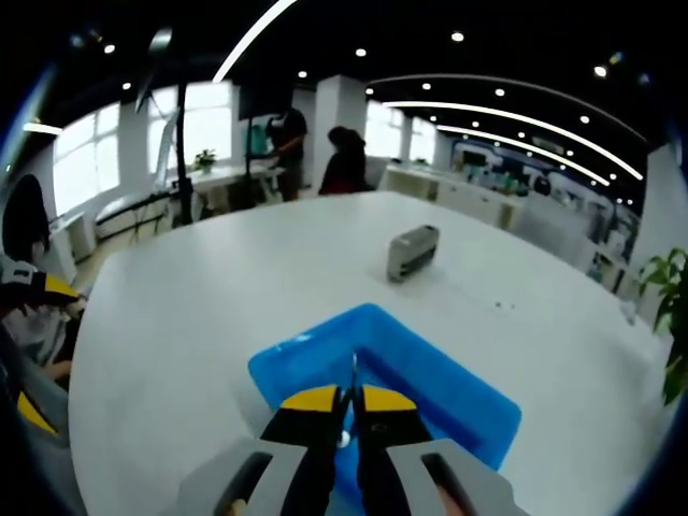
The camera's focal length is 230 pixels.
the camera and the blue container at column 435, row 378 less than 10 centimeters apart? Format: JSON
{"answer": false}
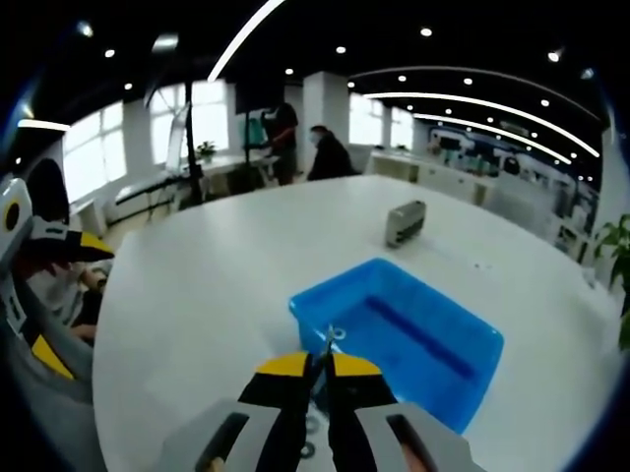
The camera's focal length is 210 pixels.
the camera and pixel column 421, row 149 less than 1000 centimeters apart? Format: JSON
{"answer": true}
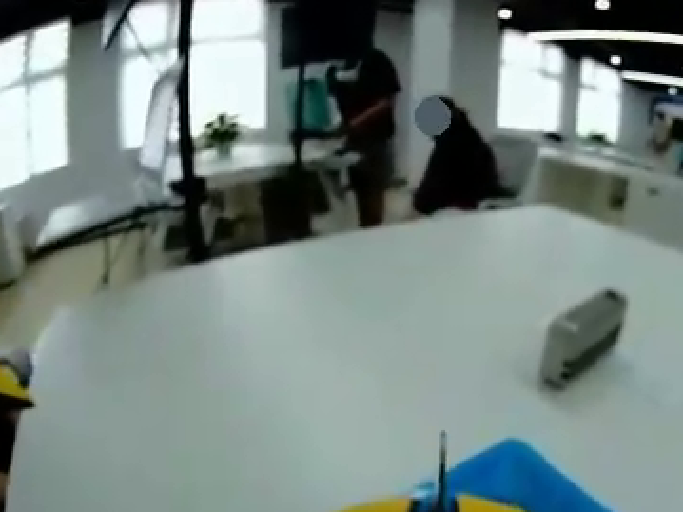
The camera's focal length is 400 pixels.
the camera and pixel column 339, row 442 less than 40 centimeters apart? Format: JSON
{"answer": true}
